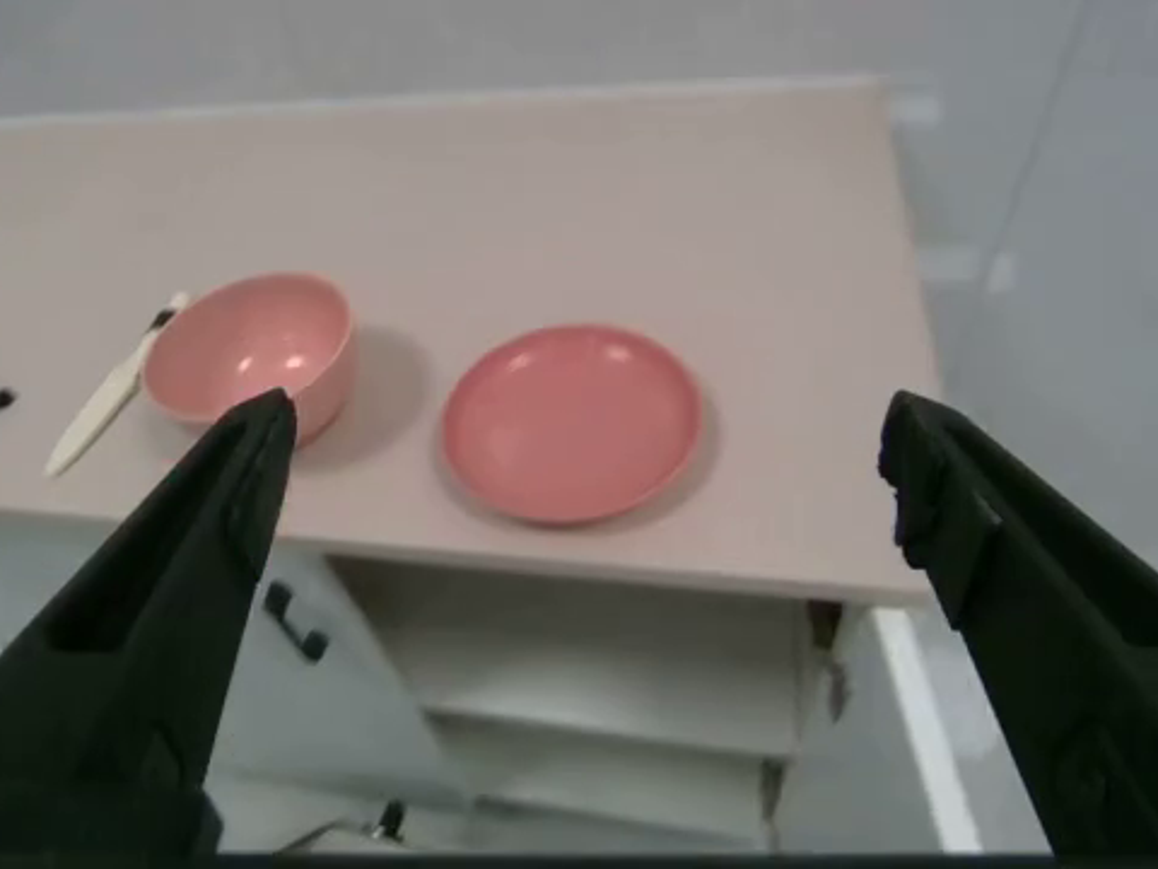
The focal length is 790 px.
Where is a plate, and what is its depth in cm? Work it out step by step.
Pixel: (572, 423)
Edge pixels: (440, 426), (703, 426)
Size in the image = 703 - 440 = 263 px
Real size ≈ 17.0 cm
Distance from the camera = focal length × real size / size in the image = 790 × 17.0 / 263 = 51.1 cm
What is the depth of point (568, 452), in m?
0.521
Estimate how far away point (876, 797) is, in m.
0.456
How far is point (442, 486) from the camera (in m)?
0.512
